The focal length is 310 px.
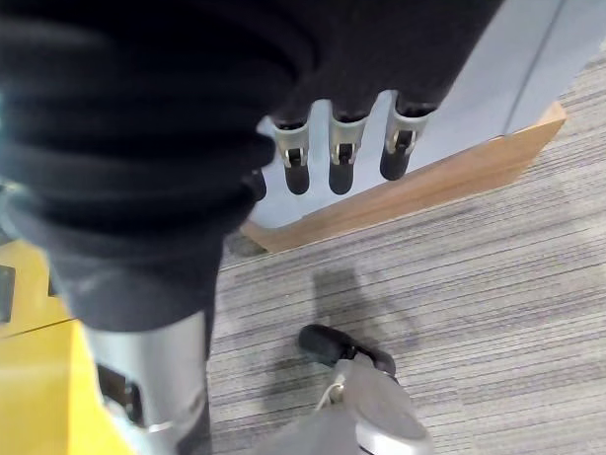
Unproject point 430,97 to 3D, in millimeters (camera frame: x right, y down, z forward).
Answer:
(46, -47, 121)

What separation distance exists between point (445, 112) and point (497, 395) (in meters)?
0.435

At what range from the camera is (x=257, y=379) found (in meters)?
0.584

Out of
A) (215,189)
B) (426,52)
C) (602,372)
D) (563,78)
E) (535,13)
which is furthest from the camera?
(602,372)

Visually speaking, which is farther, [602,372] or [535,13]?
[602,372]

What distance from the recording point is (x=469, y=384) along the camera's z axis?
506 mm

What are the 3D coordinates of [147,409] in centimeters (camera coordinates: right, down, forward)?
(-4.9, 5.7, 9.3)

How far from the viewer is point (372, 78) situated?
0.100m

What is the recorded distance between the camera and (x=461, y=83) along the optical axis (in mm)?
328

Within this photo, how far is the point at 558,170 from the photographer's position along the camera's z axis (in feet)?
1.850

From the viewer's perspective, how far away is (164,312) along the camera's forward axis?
0.244 ft

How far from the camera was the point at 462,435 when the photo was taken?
0.487m

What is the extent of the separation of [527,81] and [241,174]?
38.9 centimetres

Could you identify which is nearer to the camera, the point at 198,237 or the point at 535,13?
the point at 198,237

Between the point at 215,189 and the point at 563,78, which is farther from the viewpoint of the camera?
the point at 563,78

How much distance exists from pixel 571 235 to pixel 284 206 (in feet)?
1.538

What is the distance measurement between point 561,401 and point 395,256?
0.321 m

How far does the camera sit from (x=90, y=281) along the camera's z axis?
0.207ft

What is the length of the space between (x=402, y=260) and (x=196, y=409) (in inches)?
20.52

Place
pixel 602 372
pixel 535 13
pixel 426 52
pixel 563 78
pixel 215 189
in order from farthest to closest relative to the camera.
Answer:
pixel 602 372 > pixel 563 78 > pixel 535 13 > pixel 426 52 > pixel 215 189

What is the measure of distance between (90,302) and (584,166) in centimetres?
72.1

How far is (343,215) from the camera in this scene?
57.2 cm

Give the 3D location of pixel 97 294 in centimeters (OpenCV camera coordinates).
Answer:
(-4.5, 1.5, 6.6)
